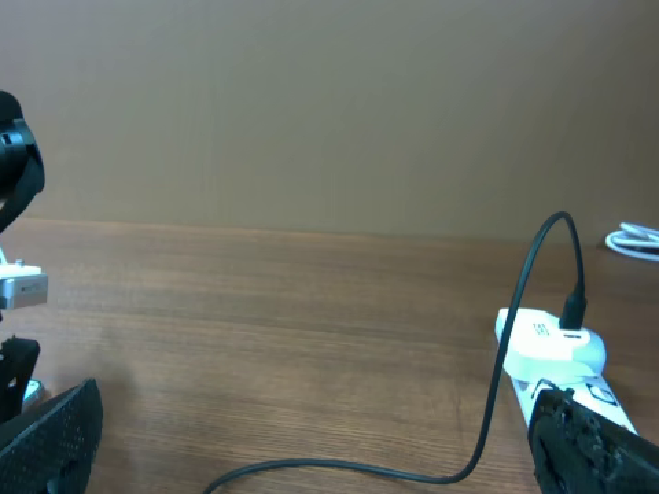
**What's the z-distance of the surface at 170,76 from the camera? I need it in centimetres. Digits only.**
57.4

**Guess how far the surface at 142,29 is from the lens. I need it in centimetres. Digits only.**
55.2

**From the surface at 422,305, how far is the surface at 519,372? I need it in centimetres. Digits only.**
14.9

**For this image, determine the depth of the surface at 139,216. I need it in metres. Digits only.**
0.664

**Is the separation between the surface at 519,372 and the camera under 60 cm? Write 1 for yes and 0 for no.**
1

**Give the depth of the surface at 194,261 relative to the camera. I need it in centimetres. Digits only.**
55.8

